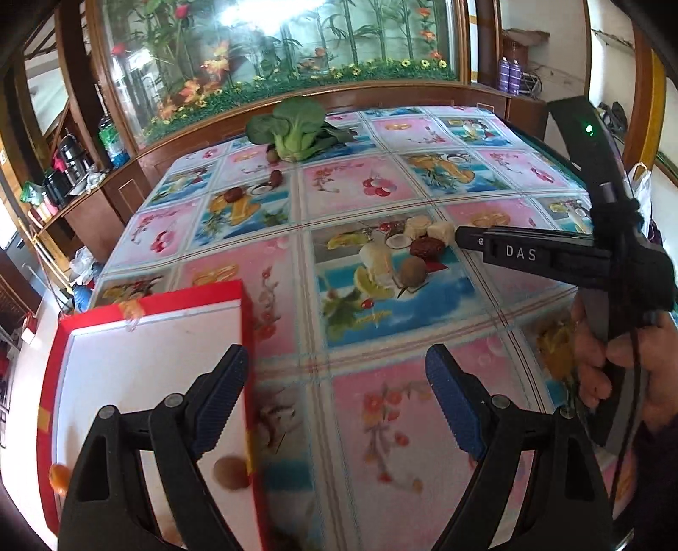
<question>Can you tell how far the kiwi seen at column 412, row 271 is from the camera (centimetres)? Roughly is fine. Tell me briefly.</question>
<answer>Close to 19 cm.</answer>
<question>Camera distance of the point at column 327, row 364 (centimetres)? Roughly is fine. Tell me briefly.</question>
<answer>17 cm or so.</answer>
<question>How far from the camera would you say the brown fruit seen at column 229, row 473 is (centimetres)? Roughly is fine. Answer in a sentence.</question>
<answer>The camera is 11 cm from the brown fruit seen at column 229, row 473.</answer>
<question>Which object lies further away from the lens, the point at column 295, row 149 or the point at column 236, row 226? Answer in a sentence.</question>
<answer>The point at column 295, row 149, it's more distant.</answer>
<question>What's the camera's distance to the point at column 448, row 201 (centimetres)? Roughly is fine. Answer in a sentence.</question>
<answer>The point at column 448, row 201 sits about 26 cm away.</answer>
